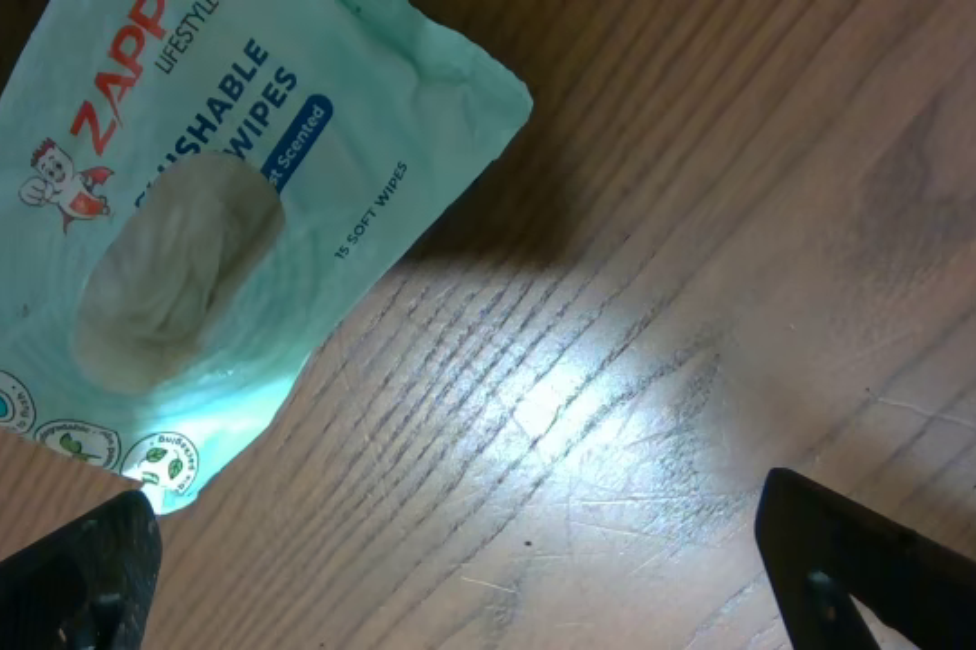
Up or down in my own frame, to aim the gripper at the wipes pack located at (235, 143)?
up

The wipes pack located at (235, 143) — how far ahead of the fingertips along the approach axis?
2.7 cm

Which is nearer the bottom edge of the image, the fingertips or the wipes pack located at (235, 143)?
the fingertips

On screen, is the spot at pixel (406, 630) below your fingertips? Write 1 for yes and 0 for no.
1

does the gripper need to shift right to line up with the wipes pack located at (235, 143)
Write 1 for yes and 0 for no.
0

